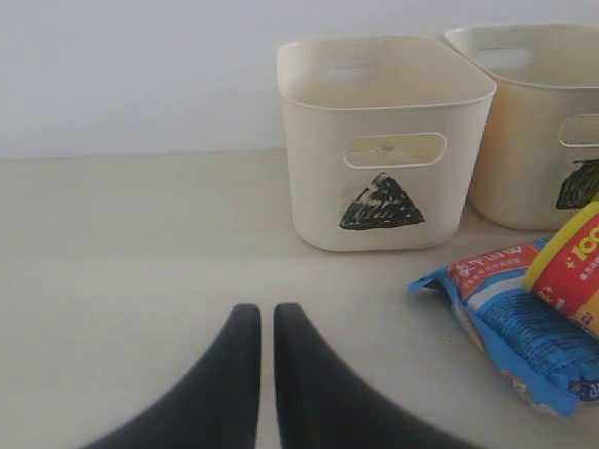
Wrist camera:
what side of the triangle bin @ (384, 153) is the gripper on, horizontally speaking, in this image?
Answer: left
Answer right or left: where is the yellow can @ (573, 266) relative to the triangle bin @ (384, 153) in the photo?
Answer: right
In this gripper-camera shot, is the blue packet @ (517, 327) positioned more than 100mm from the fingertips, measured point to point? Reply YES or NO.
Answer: YES
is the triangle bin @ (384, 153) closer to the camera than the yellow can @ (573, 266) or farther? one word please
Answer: farther
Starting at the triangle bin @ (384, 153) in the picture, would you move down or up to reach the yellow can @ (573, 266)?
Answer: down
